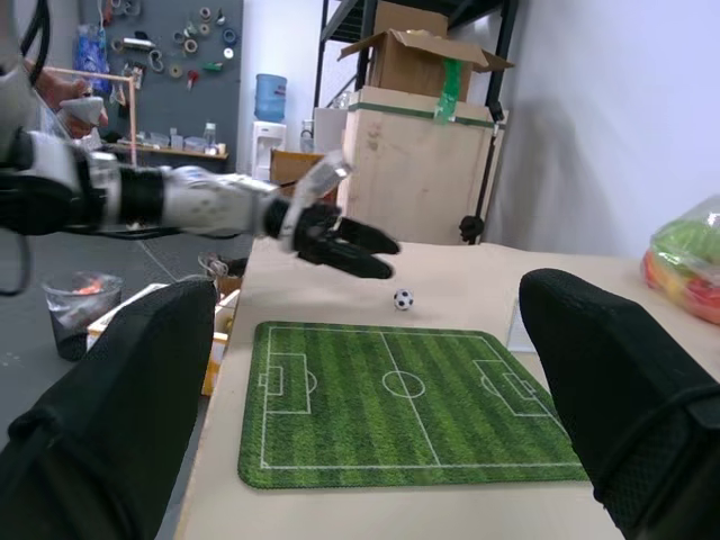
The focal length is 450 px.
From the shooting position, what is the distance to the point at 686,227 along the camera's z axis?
61.4cm

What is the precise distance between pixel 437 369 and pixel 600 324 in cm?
31.0

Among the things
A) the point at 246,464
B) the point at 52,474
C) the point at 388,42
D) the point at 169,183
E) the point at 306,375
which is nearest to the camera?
the point at 52,474

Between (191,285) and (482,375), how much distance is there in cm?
32.8

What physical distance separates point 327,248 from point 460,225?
0.946 meters

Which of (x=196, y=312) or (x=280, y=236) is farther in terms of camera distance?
(x=280, y=236)

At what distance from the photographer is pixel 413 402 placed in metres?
0.323

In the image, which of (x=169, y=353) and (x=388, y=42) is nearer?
(x=169, y=353)

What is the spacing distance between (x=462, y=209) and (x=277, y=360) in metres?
1.104

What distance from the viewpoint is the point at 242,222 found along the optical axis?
0.446 m

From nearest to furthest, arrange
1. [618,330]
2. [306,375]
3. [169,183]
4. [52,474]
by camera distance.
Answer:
1. [52,474]
2. [618,330]
3. [306,375]
4. [169,183]

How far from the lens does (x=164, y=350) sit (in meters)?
0.071

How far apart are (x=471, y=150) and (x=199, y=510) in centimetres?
125.0

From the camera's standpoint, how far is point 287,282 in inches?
20.65

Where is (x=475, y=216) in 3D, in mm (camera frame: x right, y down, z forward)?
(354, -145, 1296)

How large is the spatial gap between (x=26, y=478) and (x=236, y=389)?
11.02 inches

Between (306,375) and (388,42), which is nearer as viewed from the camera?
(306,375)

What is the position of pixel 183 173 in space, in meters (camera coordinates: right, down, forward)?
(-0.159, -0.087, 0.418)

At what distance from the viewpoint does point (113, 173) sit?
0.381 metres

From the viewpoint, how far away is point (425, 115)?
1.257 metres

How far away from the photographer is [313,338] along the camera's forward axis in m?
0.400

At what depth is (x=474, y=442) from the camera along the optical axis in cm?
28.5

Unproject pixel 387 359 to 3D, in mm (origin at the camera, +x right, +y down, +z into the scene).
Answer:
(29, 79, 379)
